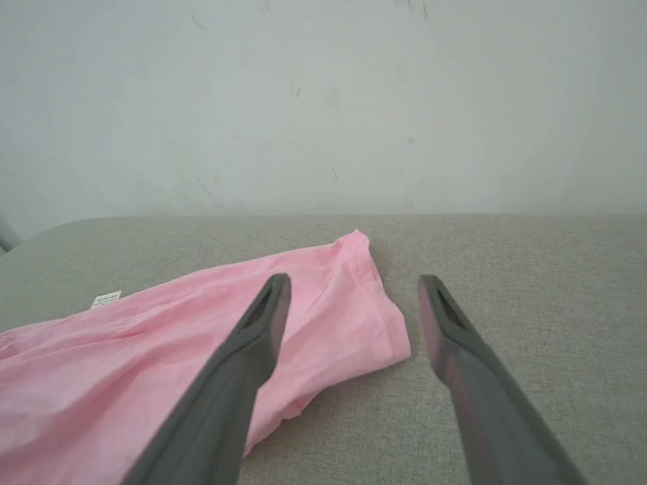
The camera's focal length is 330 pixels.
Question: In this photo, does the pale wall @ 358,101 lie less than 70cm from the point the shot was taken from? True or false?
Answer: true

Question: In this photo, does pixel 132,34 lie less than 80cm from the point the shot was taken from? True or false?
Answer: true

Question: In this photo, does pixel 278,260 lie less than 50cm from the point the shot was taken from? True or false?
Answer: true

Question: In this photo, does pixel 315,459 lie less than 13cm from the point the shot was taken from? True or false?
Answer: false

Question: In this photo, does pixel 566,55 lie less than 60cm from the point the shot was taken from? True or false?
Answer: true

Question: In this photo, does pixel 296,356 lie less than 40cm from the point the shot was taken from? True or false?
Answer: true

